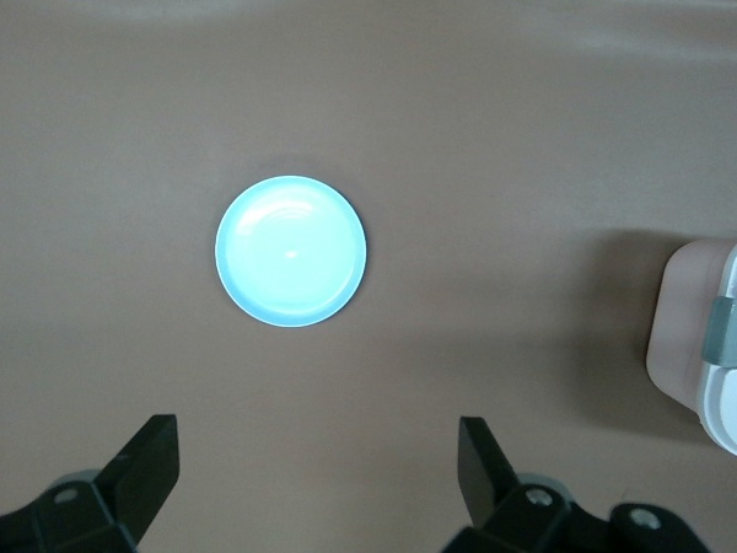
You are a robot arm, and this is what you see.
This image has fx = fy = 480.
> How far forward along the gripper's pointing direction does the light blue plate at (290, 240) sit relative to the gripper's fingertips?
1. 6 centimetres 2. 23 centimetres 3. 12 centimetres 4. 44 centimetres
4
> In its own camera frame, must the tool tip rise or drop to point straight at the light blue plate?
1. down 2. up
2
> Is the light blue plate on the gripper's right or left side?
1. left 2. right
1
